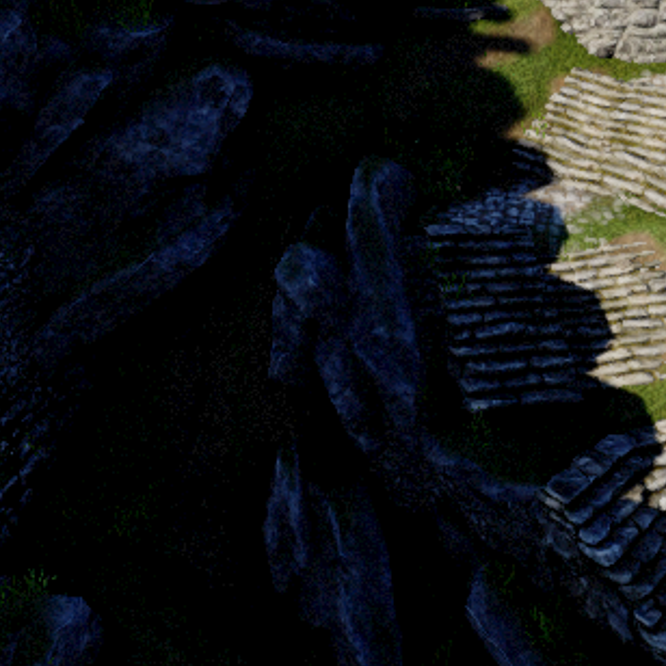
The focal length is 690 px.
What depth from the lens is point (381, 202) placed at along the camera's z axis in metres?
13.5

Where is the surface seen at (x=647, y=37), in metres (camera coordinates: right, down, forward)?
(8.46, -7.94, 17.25)

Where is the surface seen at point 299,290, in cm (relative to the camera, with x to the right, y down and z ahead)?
(-53, -81, 1232)

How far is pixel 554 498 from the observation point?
1059 cm

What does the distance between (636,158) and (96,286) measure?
12.0 metres

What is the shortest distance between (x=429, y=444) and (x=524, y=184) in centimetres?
715

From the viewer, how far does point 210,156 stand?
45.5ft

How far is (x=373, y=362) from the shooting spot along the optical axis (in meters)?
12.5

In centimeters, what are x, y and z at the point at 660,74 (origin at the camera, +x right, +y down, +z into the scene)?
(870, -687, 1708)

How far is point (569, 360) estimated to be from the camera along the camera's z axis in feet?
41.7

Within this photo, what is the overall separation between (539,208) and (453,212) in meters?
1.92

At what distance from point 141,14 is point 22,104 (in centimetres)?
308

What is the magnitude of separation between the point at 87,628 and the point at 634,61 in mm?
17896

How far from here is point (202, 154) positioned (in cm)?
1375

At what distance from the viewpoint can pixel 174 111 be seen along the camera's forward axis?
1337 centimetres

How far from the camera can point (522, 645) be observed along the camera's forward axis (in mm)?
11063

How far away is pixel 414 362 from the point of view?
12.5 m
